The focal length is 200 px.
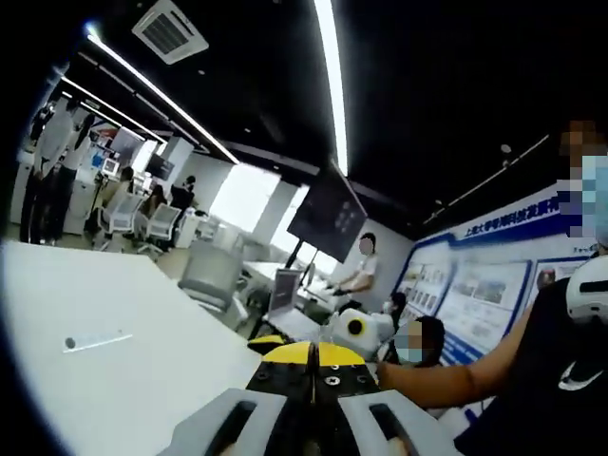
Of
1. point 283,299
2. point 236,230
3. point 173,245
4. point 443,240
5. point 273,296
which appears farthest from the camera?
point 236,230

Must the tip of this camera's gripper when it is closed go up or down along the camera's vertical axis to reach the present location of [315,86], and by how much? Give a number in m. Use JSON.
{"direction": "up", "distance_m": 1.972}

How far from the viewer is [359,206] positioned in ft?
3.616

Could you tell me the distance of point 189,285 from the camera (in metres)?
1.316

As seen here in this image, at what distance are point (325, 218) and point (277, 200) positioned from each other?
14.476 ft

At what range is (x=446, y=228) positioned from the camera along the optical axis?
2.806 meters

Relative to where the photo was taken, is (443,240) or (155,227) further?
(443,240)

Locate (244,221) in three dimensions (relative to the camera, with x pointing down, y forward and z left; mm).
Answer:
(-699, 5033, 1837)

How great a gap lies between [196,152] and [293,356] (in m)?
7.411

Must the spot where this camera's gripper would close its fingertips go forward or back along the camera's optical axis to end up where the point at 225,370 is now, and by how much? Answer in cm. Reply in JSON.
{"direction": "forward", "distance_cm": 40.8}

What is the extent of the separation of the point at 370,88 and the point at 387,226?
134.68 inches

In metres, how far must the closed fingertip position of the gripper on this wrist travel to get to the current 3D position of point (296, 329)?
0.886

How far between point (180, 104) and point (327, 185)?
450.6 cm

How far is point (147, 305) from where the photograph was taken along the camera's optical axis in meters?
0.571

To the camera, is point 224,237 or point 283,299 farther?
point 224,237

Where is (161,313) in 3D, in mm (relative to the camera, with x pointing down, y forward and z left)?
(258, 592, 601)

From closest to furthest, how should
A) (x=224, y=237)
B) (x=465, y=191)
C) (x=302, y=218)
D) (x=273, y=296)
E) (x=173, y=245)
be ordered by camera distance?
(x=302, y=218) → (x=273, y=296) → (x=465, y=191) → (x=173, y=245) → (x=224, y=237)

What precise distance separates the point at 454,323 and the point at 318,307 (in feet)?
4.480

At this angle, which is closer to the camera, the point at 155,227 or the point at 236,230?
the point at 155,227

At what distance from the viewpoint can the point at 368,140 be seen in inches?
94.05

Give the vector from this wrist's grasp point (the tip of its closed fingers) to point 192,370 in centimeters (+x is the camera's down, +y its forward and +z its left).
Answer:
(32.1, 31.8, 36.8)

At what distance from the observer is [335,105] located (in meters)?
1.512

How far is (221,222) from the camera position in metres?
4.878

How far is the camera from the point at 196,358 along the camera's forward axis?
19.89 inches

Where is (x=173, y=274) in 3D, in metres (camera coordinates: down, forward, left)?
(0.376, 2.418, 2.081)

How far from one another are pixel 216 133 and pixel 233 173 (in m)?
1.474

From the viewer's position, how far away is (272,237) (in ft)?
16.188
